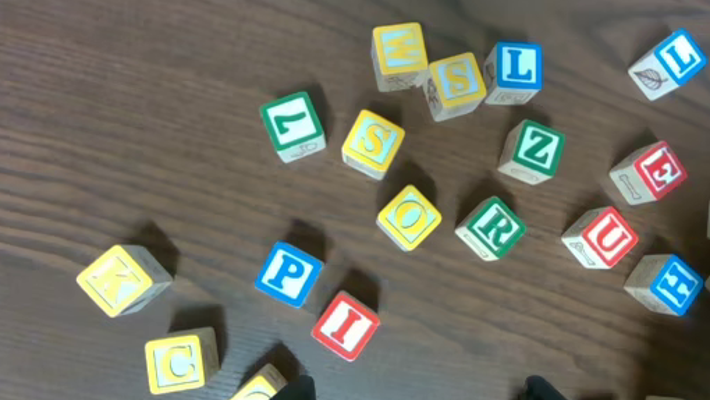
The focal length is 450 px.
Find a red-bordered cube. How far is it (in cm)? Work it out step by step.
Location: (347, 325)
Edge pixels: (330, 349), (362, 304)
Size in the image = √((362 - 330)² + (349 - 304)²) = 55 px
True size ≈ 3.2 cm
Depth = focal length · true size / size in the image = 450 · 3.2 / 55 = 26.2 cm
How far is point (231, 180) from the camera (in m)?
0.29
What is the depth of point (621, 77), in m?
0.33
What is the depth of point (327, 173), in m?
0.30
